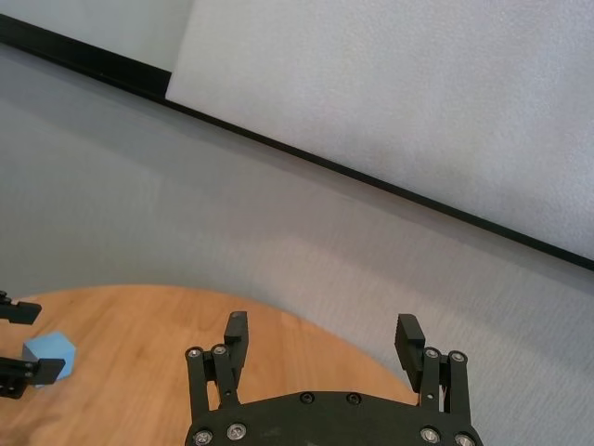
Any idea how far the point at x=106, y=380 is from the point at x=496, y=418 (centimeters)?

49.0 centimeters.

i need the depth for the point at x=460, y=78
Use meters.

0.439 meters.

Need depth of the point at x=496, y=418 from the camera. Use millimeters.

493 millimeters.

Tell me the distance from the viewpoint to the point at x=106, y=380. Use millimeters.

350 millimeters.

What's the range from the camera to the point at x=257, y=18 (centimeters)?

51.8 centimeters.

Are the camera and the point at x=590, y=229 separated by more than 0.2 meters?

Yep.

